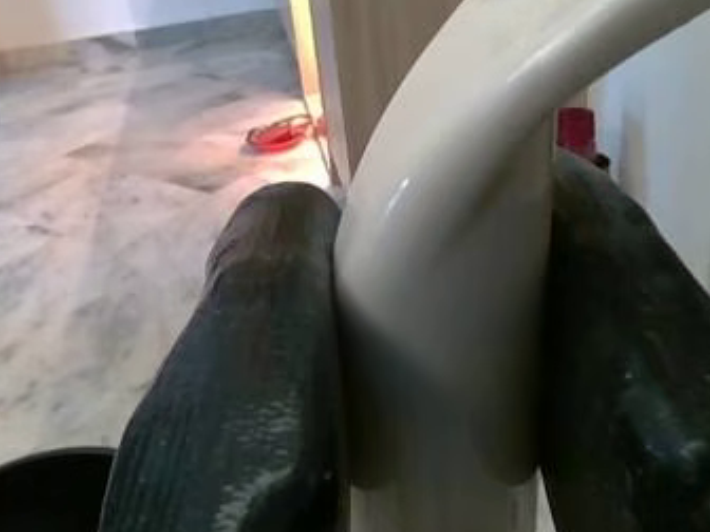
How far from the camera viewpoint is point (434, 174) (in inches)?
2.60

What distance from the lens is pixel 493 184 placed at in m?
0.066

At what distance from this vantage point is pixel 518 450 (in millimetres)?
81

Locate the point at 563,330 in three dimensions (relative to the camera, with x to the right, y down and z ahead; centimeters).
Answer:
(1.8, 0.5, 7.3)

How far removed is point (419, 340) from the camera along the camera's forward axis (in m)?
0.071

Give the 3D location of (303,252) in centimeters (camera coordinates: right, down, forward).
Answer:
(-0.5, -0.1, 7.5)

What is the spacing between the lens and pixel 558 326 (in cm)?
7.4

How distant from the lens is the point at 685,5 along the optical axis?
0.059 meters

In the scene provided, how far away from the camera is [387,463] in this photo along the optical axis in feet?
0.266

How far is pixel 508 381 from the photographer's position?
0.075 metres

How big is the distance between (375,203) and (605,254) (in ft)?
0.067

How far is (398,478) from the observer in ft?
0.268

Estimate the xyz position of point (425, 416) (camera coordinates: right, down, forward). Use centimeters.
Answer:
(0.6, 1.3, 7.6)
